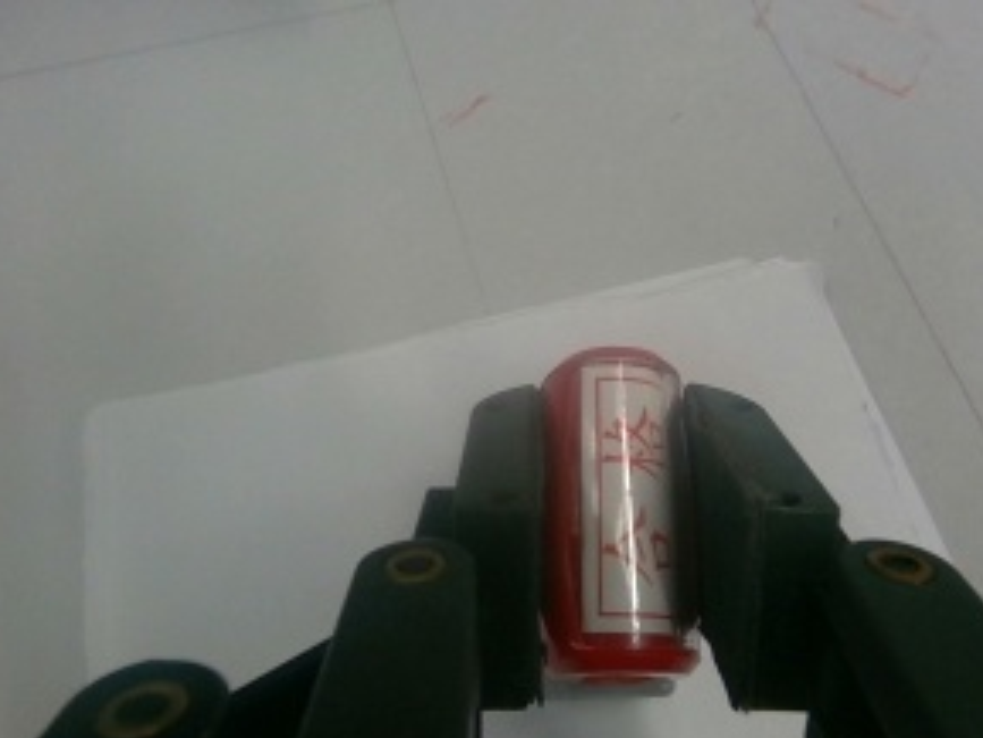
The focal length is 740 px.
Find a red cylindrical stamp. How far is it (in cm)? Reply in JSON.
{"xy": [613, 603], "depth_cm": 8.7}
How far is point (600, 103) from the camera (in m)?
0.180
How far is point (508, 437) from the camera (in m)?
0.093
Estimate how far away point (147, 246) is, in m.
0.162
